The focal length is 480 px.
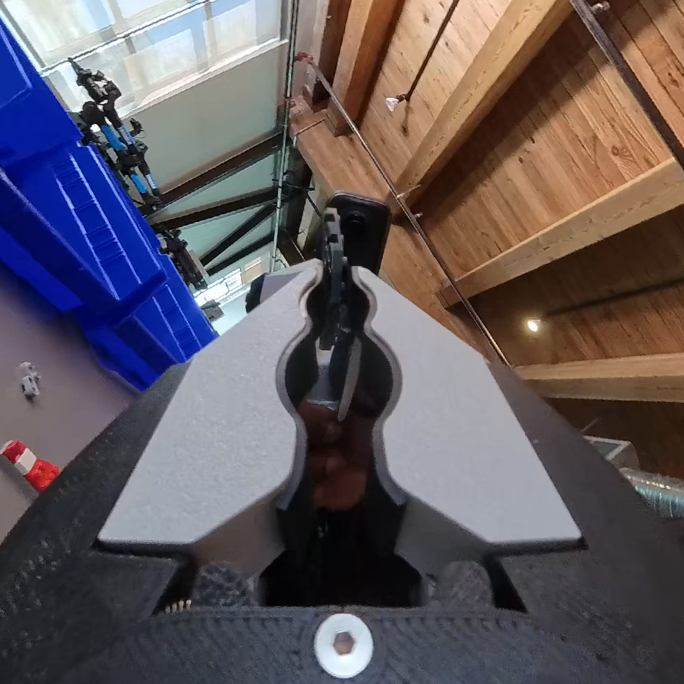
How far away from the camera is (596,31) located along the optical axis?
197.6 centimetres

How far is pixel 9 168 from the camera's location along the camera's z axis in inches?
22.93

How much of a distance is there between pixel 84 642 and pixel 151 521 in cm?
1.5

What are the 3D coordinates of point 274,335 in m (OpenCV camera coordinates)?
(-0.015, -0.002, 0.103)

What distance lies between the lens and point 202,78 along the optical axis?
166.17 inches

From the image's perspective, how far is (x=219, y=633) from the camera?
0.172 feet

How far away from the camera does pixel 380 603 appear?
0.310 m

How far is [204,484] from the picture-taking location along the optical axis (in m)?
0.073

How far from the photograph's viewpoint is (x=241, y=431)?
3.18 inches

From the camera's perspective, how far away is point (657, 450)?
13.641ft

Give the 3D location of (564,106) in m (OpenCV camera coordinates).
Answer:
(1.418, -1.508, 3.012)

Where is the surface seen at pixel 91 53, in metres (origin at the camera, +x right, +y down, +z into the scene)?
(-1.832, -2.110, 3.419)

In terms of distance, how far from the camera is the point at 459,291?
15.172ft

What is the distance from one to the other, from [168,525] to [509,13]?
3302 mm
